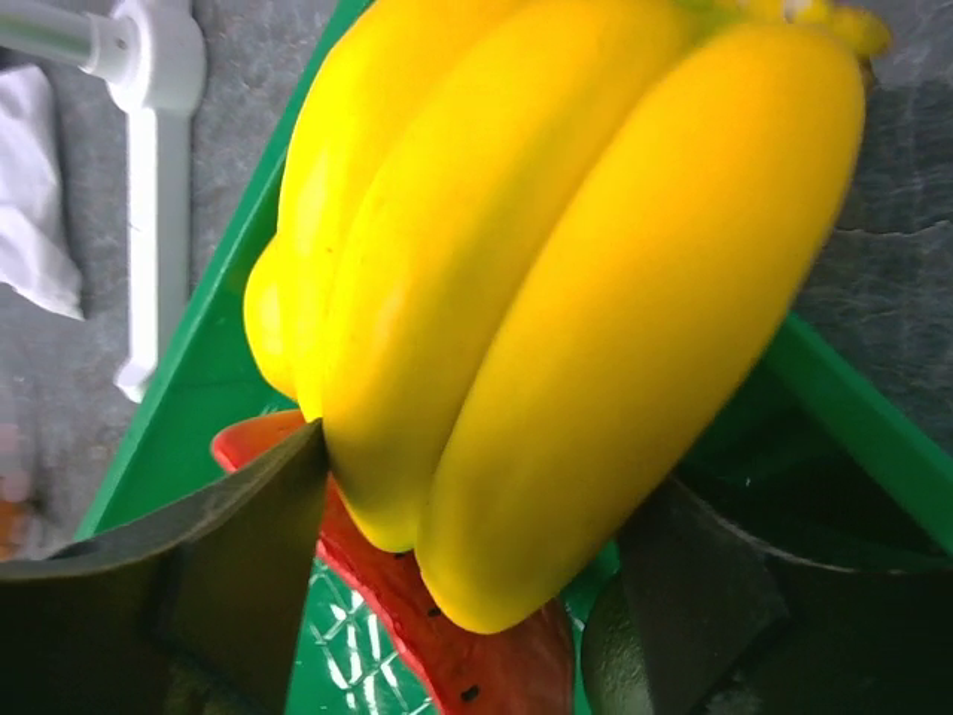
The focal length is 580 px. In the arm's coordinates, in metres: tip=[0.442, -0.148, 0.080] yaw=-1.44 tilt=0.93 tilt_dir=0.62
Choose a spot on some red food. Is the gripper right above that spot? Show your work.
Red food: pixel (514, 671)
Where the gripper would land: (466, 440)
Gap right in the picture ≈ 0.002 m
Gap up in the picture ≈ -0.074 m
Picture right, in the arm's axes = (cos(yaw), sin(yaw)) = (cos(-1.44), sin(-1.44)) = (0.130, -0.991)
Picture up, in the arm's axes = (-sin(yaw), cos(yaw)) = (0.991, 0.130)
Move = gap right × picture right + gap up × picture up = 0.002 × (0.130, -0.991) + (-0.074) × (0.991, 0.130) = (-0.073, -0.012) m
Target = tip + move = (0.442, -0.148) + (-0.073, -0.012) = (0.369, -0.160) m
Distance to move = √((-0.073)² + (-0.012)²) = 0.074 m
Lined up (within 0.02 m)? 0.074 ≥ 0.02, so no
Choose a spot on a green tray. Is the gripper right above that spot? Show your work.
Green tray: pixel (842, 413)
Where the gripper would land: (466, 440)
Gap right in the picture ≈ 0.081 m
Gap up in the picture ≈ 0.013 m
Picture right, in the arm's axes = (cos(yaw), sin(yaw)) = (cos(-1.44), sin(-1.44)) = (0.130, -0.991)
Picture up, in the arm's axes = (-sin(yaw), cos(yaw)) = (0.991, 0.130)
Move = gap right × picture right + gap up × picture up = 0.081 × (0.130, -0.991) + 0.013 × (0.991, 0.130) = (0.023, -0.079) m
Target = tip + move = (0.442, -0.148) + (0.023, -0.079) = (0.465, -0.227) m
Distance to move = √(0.023² + (-0.079)²) = 0.082 m
Lined up (within 0.02 m)? 0.082 ≥ 0.02, so no
